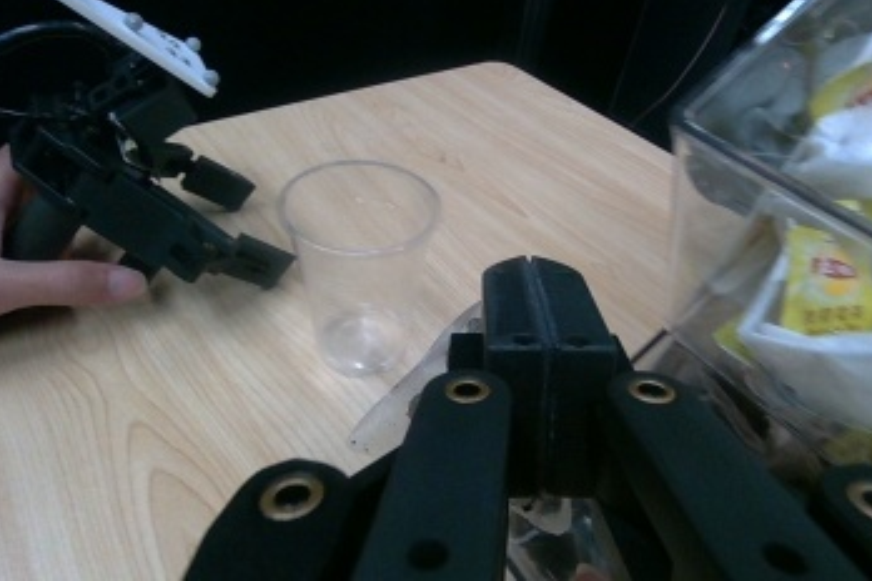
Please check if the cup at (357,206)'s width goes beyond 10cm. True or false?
false

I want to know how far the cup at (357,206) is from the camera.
about 27.5cm

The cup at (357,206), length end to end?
about 10.3cm

